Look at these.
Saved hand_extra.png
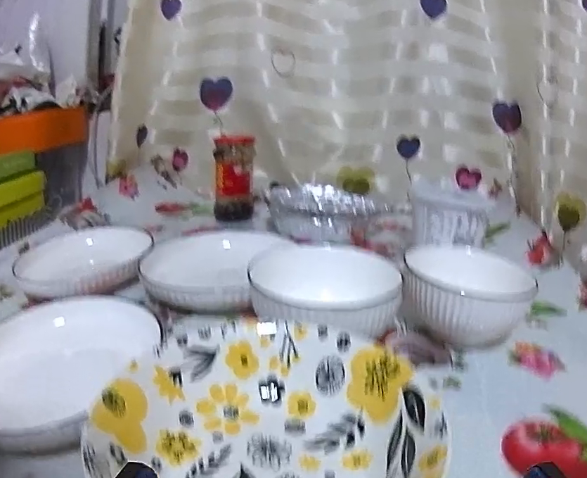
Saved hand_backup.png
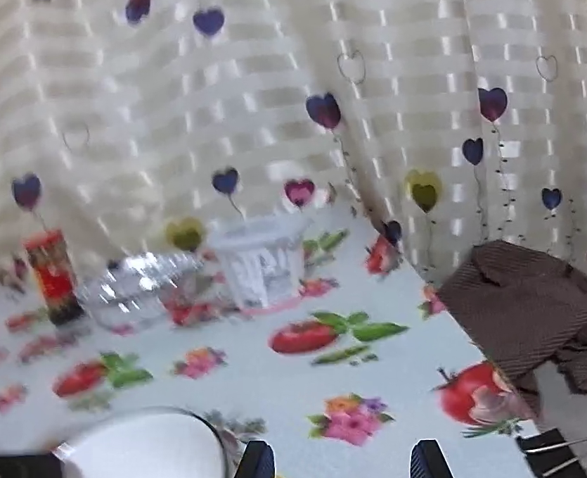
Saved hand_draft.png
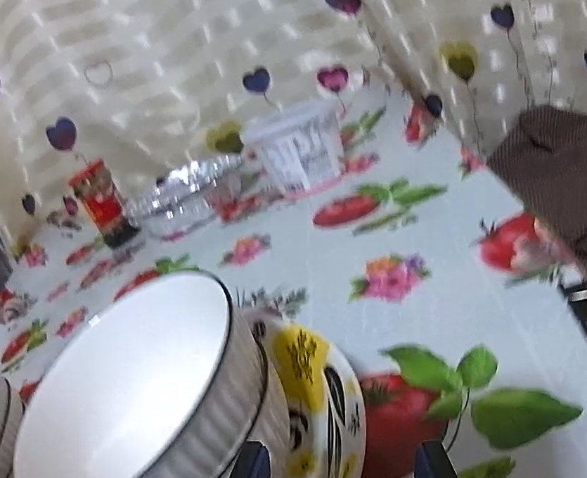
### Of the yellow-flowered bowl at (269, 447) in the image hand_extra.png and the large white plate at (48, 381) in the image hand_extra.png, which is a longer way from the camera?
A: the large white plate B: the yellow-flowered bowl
A

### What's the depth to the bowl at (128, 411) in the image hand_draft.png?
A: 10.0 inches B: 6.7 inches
B

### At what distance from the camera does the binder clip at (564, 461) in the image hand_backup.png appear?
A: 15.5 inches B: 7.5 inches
B

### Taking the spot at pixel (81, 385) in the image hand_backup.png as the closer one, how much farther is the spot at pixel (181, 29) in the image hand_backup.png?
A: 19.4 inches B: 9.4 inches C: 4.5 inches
B

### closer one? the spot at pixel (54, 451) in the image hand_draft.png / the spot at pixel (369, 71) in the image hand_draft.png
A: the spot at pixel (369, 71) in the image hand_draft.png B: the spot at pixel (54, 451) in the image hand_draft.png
B

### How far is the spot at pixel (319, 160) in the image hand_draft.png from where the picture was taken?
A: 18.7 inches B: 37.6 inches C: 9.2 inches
A

